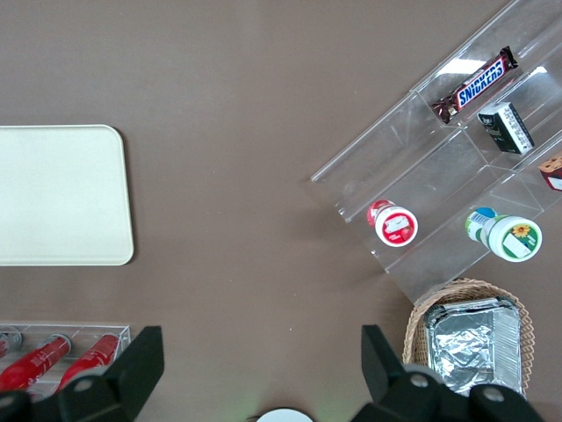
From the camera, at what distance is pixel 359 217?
61.0 cm

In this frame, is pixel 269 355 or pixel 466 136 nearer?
pixel 466 136

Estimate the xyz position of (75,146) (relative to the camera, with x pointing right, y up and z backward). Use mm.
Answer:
(-361, 106, -600)

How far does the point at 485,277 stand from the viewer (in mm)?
642

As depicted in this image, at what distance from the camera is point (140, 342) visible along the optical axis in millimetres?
124

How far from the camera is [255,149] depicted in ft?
1.950

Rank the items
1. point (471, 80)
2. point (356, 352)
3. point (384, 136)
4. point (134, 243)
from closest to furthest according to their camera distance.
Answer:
1. point (471, 80)
2. point (384, 136)
3. point (134, 243)
4. point (356, 352)

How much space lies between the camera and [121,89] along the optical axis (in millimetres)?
580

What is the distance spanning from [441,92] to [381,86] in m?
0.095

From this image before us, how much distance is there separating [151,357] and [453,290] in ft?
1.833

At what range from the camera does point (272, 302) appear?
25.59 inches

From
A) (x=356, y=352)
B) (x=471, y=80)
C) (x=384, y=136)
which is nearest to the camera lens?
(x=471, y=80)

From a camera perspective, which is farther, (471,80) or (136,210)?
(136,210)

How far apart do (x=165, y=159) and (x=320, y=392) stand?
532mm

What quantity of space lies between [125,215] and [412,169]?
507 millimetres

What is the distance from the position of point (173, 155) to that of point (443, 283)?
0.497 m

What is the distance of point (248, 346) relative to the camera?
2.205ft

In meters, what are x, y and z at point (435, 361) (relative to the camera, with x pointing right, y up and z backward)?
(0.246, -0.252, -0.577)

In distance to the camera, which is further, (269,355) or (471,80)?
(269,355)

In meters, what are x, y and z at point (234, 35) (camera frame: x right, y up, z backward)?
(-0.082, 0.275, -0.557)

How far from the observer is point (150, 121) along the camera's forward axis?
1.934 ft

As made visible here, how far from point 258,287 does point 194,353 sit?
0.188 m

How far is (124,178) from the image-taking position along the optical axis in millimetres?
609
